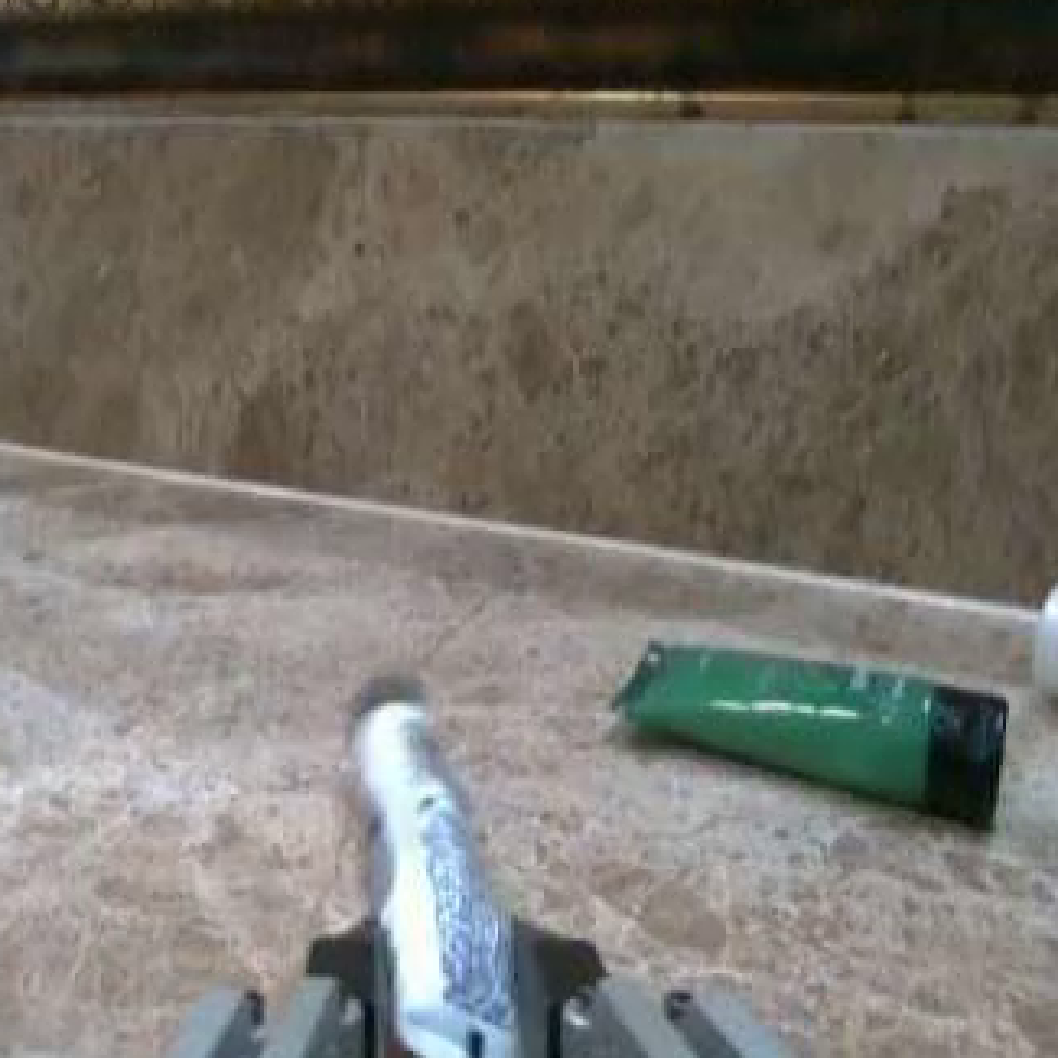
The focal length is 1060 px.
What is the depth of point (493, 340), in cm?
42.5
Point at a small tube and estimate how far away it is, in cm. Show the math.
Location: (913, 740)
Endpoints: (639, 665), (1000, 765)
Apparent size = √((1000 − 639)² + (765 − 665)²) = 375 px
Actual size ≈ 9.6 cm
Distance from the camera = focal length × actual size ÷ apparent size = 1060 × 9.6 ÷ 375 = 27.1 cm
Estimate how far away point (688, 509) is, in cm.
40.5
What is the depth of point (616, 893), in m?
0.255
